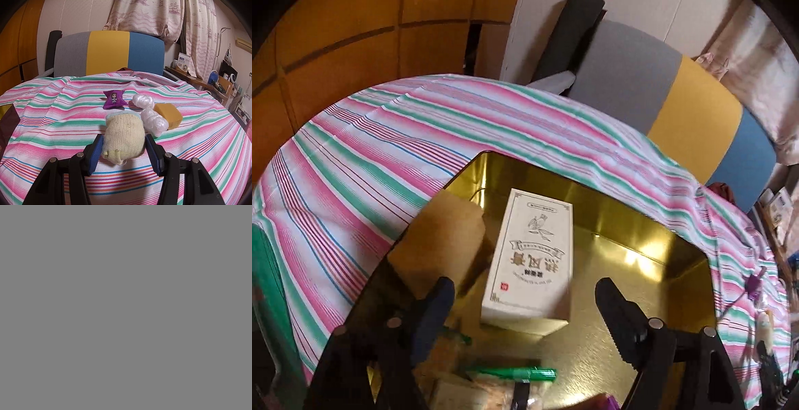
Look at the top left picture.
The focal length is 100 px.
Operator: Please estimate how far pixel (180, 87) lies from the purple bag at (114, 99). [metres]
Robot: 0.569m
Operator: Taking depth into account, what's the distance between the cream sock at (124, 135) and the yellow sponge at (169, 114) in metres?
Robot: 0.130m
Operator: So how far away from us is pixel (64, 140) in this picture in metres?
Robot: 0.138m
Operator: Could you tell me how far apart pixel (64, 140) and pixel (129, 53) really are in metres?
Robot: 0.855m
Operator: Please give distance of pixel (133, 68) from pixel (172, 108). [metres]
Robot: 0.719m
